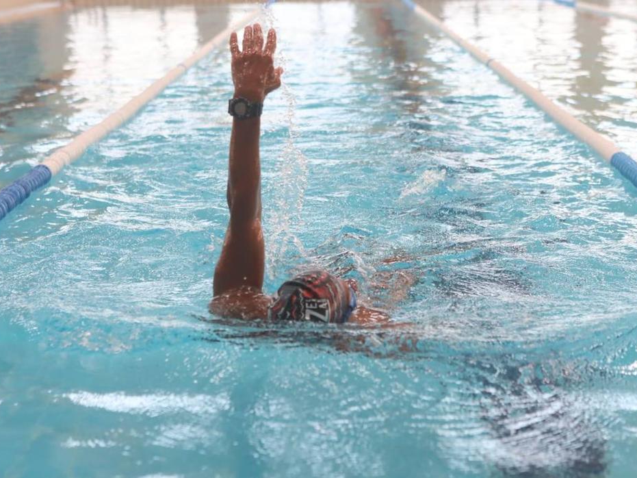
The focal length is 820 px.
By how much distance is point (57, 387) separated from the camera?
2.38 metres

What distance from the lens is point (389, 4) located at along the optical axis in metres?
17.3

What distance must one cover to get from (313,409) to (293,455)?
20cm

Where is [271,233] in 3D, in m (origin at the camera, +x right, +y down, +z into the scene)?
(-0.21, -0.02, 3.74)

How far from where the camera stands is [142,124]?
6413mm

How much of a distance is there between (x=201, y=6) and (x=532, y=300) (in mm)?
17240

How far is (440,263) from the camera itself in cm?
328

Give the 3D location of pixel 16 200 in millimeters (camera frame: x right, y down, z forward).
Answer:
(-1560, -199, 4259)

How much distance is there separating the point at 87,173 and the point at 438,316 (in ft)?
9.75

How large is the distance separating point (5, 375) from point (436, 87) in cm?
592

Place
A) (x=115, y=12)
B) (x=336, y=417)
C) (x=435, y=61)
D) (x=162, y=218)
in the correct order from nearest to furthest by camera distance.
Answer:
1. (x=336, y=417)
2. (x=162, y=218)
3. (x=435, y=61)
4. (x=115, y=12)

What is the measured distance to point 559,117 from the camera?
19.8ft

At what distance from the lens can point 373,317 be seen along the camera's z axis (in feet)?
8.38

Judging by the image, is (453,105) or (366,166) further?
(453,105)

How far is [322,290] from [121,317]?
77cm

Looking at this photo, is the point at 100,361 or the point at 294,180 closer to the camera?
the point at 100,361

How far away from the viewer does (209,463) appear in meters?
2.01

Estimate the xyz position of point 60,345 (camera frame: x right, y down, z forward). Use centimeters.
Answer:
(-81, 33, 259)

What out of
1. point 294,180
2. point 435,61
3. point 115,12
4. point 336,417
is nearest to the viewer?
point 336,417

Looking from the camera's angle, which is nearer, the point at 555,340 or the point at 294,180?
the point at 555,340

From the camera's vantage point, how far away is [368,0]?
59.7ft

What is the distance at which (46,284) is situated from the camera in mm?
3101

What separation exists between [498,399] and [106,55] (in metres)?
9.57
